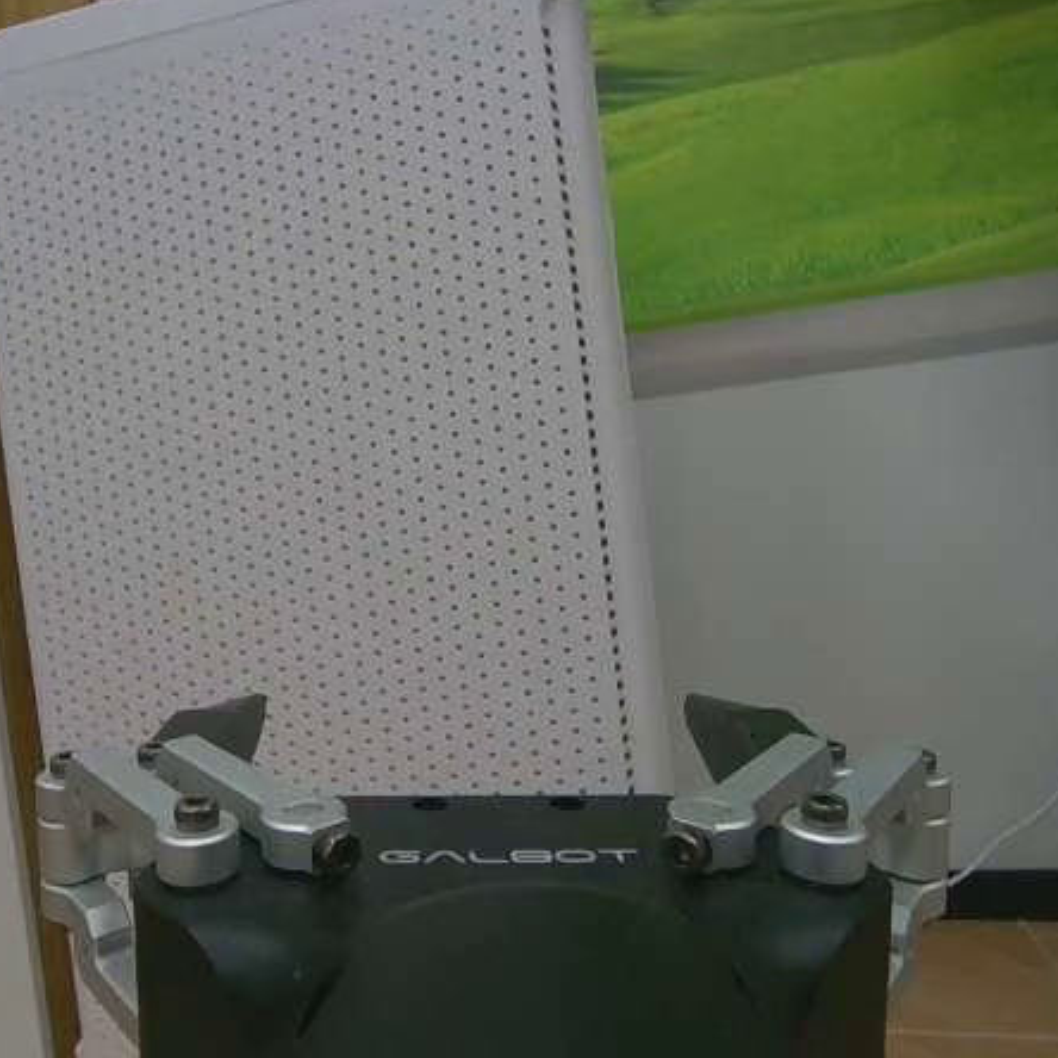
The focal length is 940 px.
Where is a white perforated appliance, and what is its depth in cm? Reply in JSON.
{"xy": [308, 318], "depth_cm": 75.8}
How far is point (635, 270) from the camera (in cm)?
118.2
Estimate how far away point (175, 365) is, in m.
0.790
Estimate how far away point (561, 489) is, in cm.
71.6
